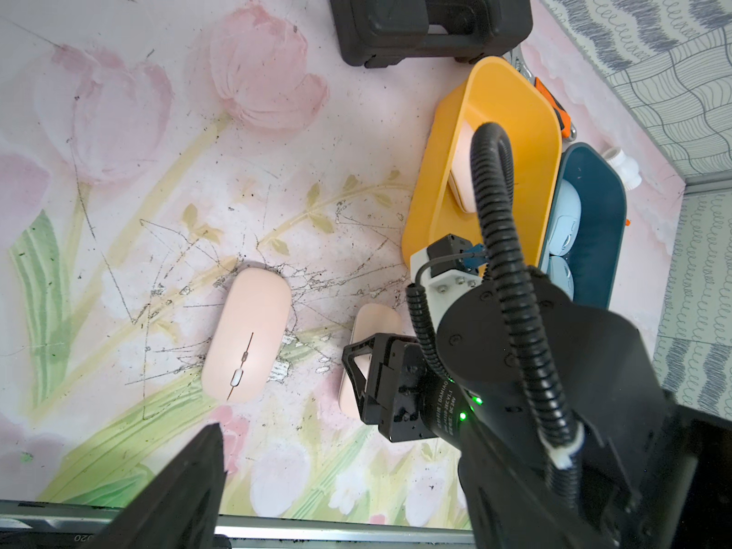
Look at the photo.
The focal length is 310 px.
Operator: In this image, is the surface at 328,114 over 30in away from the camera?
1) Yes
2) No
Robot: 2
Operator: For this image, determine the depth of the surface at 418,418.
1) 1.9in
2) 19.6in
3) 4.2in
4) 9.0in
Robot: 4
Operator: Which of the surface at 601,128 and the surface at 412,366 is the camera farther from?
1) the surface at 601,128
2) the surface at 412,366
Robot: 1
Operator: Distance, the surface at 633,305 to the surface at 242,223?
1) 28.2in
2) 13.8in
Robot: 1
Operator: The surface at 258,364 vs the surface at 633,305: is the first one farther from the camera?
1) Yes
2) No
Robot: 2
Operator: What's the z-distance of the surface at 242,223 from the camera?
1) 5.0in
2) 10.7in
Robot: 2
